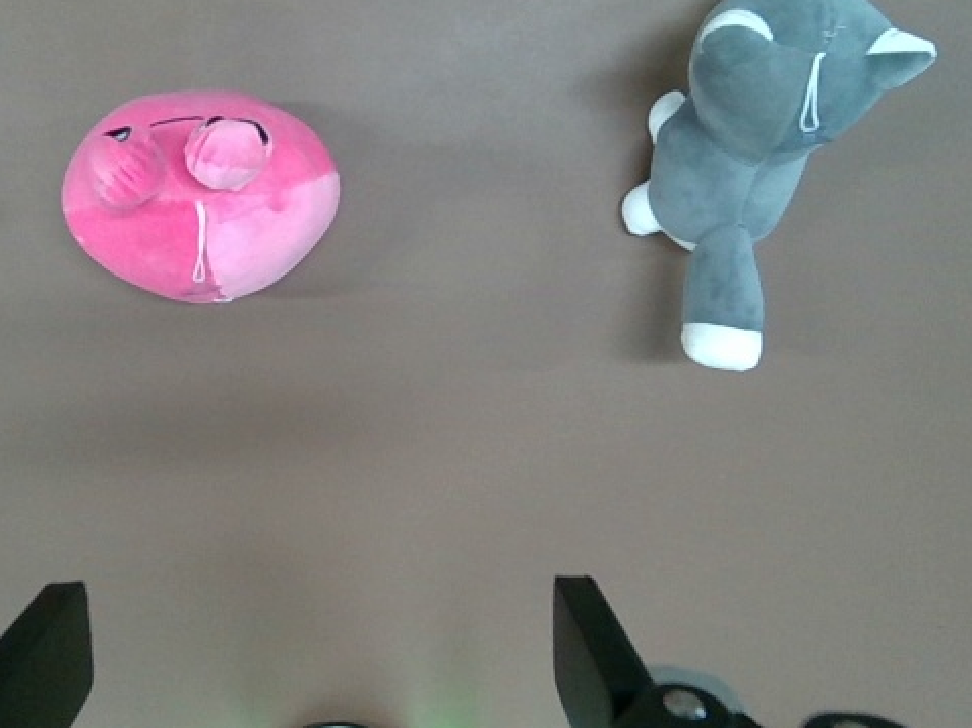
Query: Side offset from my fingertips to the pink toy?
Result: 91mm left.
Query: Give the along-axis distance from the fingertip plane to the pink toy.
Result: 333mm.
